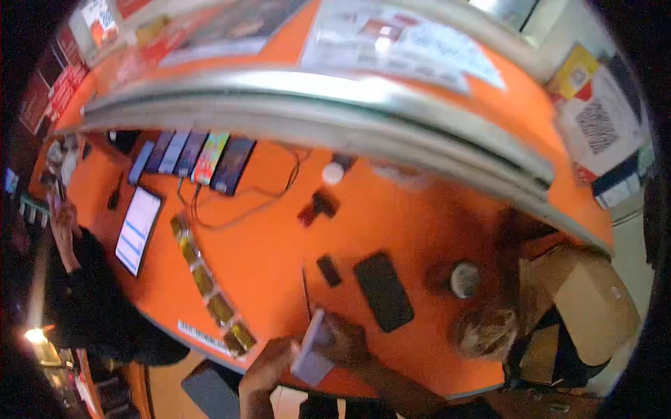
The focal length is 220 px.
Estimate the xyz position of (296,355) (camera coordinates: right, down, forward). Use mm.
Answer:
(-54, 203, 257)

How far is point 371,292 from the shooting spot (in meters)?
0.423

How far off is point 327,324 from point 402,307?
0.520ft

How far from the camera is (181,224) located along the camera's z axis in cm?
42.9

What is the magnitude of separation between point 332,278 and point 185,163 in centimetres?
49.2

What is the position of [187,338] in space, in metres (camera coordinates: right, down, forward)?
(-0.364, 0.310, 0.374)

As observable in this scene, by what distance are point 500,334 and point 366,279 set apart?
0.315 m

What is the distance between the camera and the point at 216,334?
37.0 cm

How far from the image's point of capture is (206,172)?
474 millimetres

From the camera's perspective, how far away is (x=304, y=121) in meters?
0.173

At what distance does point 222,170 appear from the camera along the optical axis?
0.480m

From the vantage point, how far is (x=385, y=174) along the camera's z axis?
0.470 m

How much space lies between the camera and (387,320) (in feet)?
1.289

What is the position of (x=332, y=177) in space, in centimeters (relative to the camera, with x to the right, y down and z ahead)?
(-0.2, -8.2, 47.9)

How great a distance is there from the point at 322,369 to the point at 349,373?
55mm

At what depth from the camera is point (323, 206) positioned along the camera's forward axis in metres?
0.466

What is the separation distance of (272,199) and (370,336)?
1.186ft
